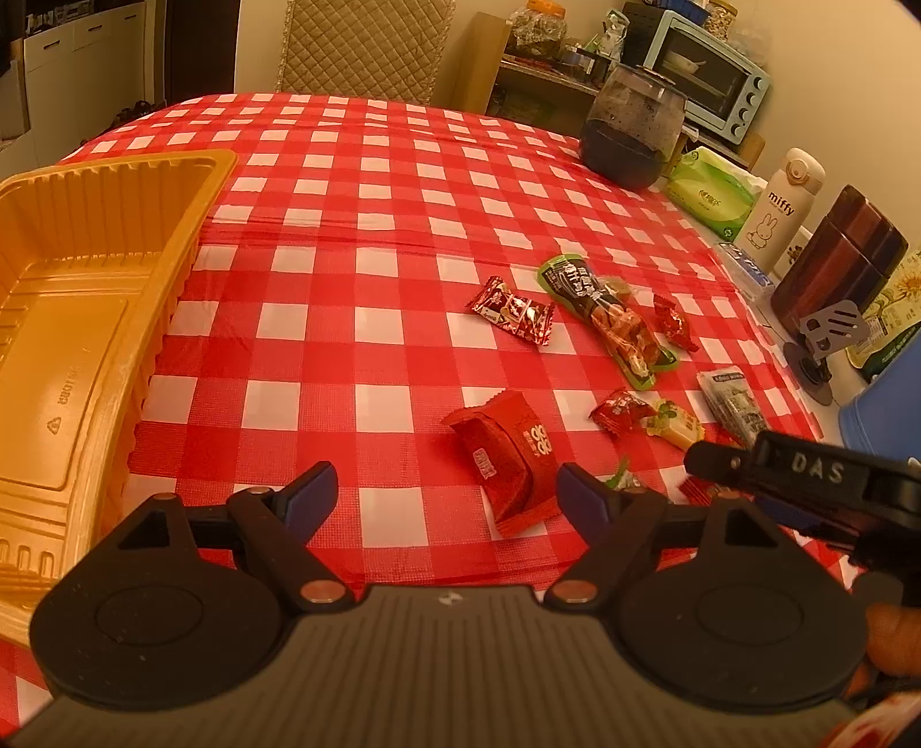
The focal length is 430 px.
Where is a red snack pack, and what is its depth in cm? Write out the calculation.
Location: (507, 460)
Opposite edges: (483, 404), (541, 522)
Span in the image = √((541 − 483)² + (522 − 404)²) = 131 px
Physical span ≈ 6.0 cm
Distance from the camera = focal length × physical span / span in the image = 430 × 6.0 / 131 = 19.7 cm
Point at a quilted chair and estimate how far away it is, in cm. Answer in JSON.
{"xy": [362, 52], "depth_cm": 88.1}
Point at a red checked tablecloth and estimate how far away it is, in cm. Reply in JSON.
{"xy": [402, 242], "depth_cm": 29.7}
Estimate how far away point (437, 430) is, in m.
0.206
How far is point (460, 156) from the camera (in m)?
0.427
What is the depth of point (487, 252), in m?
0.313
